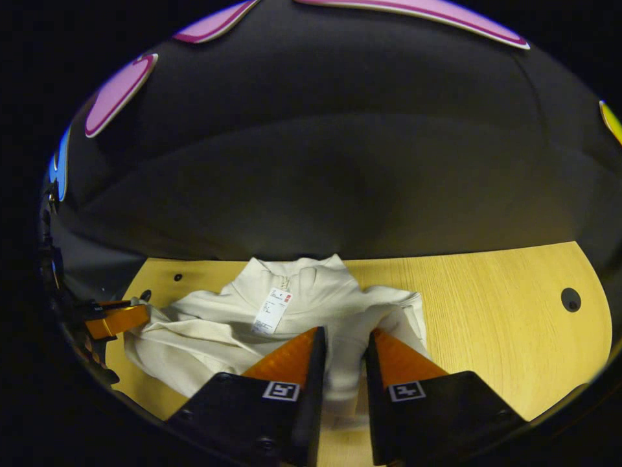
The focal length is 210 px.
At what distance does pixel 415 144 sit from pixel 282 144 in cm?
9.5

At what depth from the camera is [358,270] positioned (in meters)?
0.292

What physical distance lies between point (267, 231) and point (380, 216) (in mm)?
131

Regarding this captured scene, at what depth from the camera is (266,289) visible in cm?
29.9

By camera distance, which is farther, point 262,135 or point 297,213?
point 297,213

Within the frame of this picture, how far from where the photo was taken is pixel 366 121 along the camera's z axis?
0.112m

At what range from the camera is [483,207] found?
6.15 inches

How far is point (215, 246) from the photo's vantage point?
1.012 feet

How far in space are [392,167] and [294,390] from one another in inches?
6.52

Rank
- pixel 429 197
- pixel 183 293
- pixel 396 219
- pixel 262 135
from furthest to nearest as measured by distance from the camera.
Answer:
pixel 183 293, pixel 396 219, pixel 429 197, pixel 262 135

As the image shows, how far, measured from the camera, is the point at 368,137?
0.403 ft

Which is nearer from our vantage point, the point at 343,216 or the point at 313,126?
the point at 313,126

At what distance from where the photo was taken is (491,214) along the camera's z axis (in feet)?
0.529

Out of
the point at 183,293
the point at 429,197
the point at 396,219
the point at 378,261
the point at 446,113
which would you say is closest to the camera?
the point at 446,113

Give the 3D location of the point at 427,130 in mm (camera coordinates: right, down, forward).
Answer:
(75, -81, 107)

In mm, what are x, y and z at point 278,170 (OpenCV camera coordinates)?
(-28, -57, 159)

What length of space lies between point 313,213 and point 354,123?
0.108 meters

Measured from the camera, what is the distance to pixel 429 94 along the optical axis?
0.275 ft

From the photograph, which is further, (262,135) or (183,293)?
(183,293)

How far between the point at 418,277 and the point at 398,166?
190 millimetres

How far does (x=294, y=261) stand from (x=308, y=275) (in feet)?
0.159

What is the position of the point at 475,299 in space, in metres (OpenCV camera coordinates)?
(0.210, 0.099, 0.193)

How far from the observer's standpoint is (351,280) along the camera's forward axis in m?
0.266
